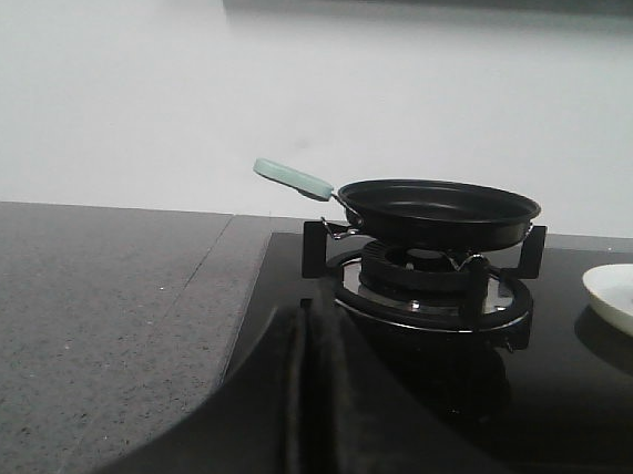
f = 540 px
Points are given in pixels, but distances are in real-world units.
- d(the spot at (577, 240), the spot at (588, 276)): 25.6 cm
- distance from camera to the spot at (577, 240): 72.9 cm
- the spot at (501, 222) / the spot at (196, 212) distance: 47.3 cm
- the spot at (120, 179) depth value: 73.7 cm
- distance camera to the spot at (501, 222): 38.0 cm
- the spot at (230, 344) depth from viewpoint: 38.1 cm
